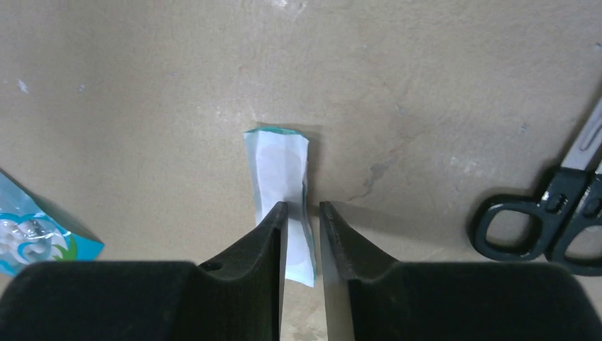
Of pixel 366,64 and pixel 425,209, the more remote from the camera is pixel 425,209.
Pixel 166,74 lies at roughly five inches from the camera.
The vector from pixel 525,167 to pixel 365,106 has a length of three inches.
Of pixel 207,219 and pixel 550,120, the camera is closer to pixel 550,120.
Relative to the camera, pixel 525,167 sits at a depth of five inches.
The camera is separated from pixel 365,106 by five inches.
